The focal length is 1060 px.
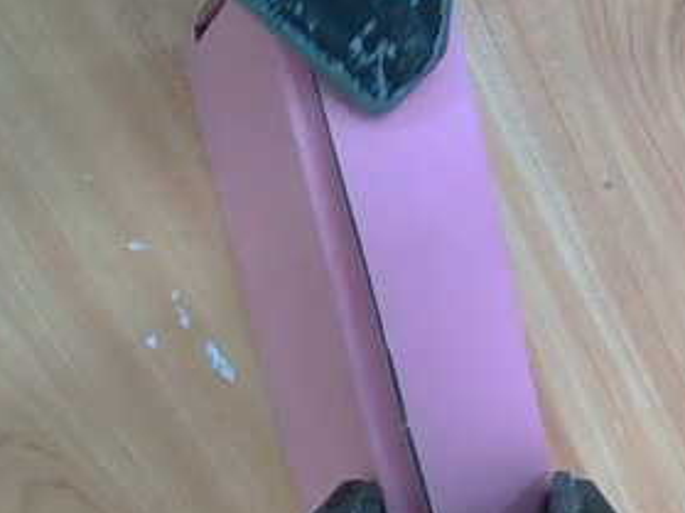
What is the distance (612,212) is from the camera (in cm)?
24.5

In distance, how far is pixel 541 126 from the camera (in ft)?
0.780

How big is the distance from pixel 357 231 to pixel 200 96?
7.6 centimetres

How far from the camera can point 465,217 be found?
13.7 cm

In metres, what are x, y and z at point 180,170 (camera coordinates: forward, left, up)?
(0.207, 0.030, 0.016)

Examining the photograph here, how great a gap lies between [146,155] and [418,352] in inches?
3.55

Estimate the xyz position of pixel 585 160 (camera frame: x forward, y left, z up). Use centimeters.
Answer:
(24.2, -5.6, 2.2)

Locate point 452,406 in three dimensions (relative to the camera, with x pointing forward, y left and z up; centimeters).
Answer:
(13.4, -1.4, -1.9)

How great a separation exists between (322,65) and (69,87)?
3.59 inches

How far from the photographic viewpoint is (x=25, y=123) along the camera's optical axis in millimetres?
196

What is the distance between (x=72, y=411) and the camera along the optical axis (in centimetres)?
19.8

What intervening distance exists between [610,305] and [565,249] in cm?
1.8

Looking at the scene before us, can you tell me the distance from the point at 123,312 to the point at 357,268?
0.080 meters

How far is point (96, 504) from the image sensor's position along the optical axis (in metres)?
0.199

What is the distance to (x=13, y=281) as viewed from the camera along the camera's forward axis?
0.195m

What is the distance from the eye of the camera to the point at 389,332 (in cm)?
13.2

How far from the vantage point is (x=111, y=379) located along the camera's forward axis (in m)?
0.201
